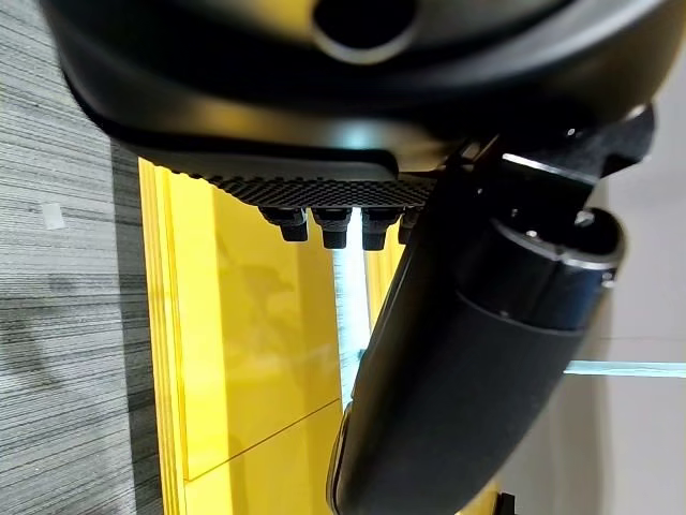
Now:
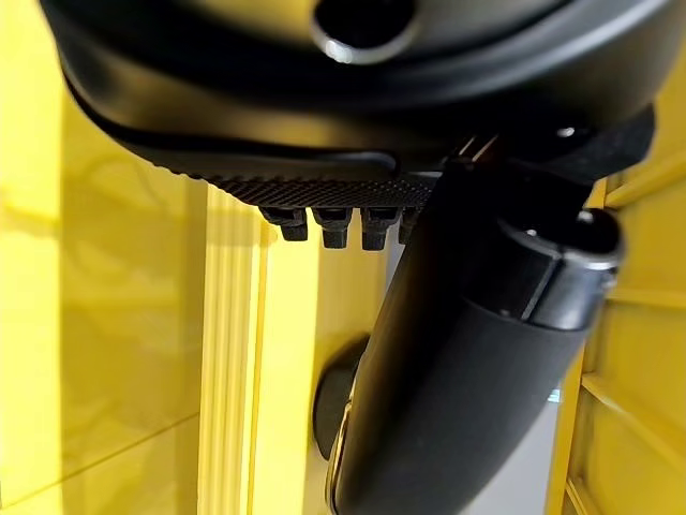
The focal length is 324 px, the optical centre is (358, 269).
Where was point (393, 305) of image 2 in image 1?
on the gripper
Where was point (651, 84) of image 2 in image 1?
on the gripper
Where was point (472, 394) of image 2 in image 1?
on the gripper
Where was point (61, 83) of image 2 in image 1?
hidden
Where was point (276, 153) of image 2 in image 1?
on the gripper
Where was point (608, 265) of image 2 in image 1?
on the gripper
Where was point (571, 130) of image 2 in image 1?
on the gripper
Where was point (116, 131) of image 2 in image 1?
on the gripper
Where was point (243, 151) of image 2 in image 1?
on the gripper
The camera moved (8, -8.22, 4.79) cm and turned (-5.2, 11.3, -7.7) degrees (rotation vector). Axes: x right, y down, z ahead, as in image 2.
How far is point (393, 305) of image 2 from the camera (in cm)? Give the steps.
In image 1: it moves with the camera, so can't triangulate
Estimated depth ≈ 7.2 cm
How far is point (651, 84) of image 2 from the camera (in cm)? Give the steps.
In image 1: it moves with the camera, so can't triangulate
Estimated depth ≈ 4.8 cm
